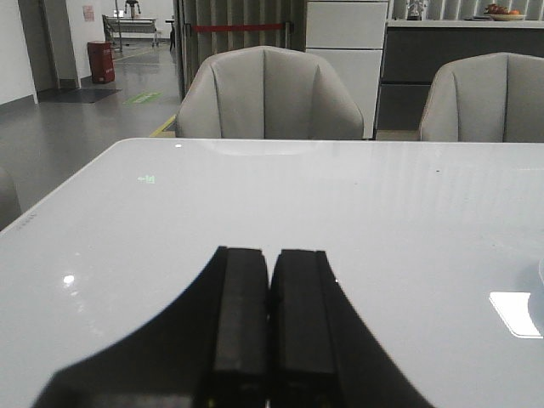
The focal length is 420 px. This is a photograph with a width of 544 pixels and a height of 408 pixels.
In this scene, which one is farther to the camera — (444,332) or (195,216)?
(195,216)

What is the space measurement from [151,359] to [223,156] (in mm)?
741

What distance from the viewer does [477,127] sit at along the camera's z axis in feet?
3.459

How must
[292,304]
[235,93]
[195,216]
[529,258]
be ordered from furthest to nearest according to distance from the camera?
1. [235,93]
2. [195,216]
3. [529,258]
4. [292,304]

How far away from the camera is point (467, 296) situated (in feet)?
1.348

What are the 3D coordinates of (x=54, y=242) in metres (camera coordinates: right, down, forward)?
(-0.260, 0.069, 0.501)

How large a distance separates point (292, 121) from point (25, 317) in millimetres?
880

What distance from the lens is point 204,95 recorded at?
109.4 centimetres

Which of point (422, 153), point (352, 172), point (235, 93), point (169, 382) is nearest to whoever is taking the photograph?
point (169, 382)

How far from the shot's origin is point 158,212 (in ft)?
1.906

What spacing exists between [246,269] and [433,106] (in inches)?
39.83

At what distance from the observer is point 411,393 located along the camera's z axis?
0.067 m

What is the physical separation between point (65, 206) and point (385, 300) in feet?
1.490

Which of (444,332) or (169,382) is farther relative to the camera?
(444,332)

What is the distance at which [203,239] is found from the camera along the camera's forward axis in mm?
510

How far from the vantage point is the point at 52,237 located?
514 mm

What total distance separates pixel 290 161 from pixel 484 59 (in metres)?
0.651

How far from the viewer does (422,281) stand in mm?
433

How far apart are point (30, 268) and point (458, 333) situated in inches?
16.99

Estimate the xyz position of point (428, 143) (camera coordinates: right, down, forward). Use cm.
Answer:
(33.2, -8.9, 89.2)

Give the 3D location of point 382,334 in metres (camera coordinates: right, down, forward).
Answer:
(0.095, 0.129, 0.362)

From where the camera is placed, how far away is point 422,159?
0.791 meters

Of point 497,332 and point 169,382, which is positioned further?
point 497,332
